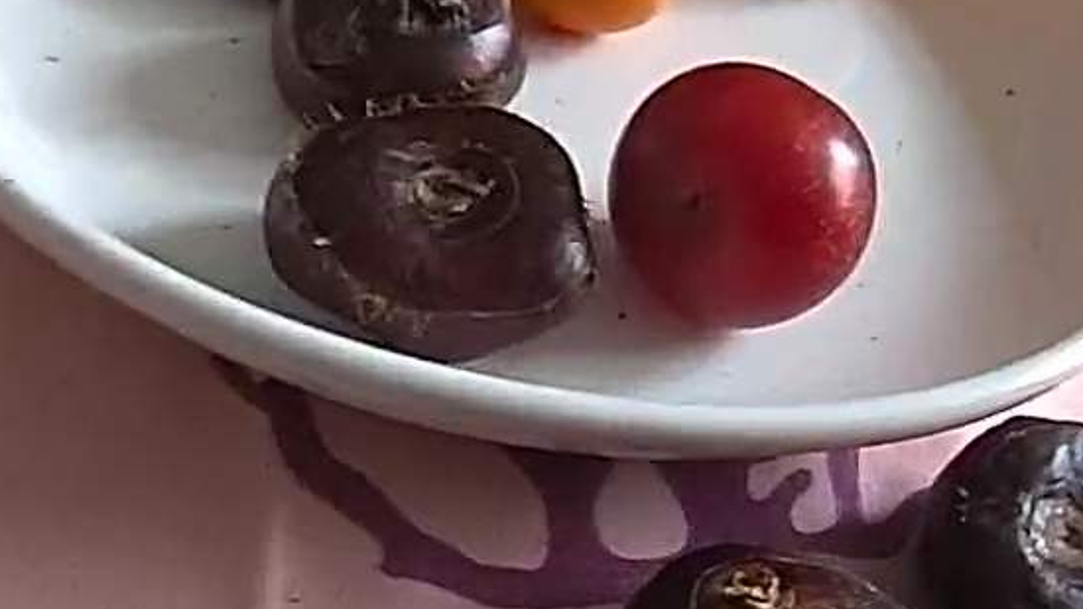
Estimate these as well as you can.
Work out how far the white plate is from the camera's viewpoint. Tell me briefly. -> The distance between the lens and the white plate is 19.7 cm.
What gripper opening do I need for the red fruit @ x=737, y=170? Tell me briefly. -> The width across the red fruit @ x=737, y=170 works out to 3.7 cm.
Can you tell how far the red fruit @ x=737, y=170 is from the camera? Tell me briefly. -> Relative to the camera, the red fruit @ x=737, y=170 sits at a depth of 16.3 cm.
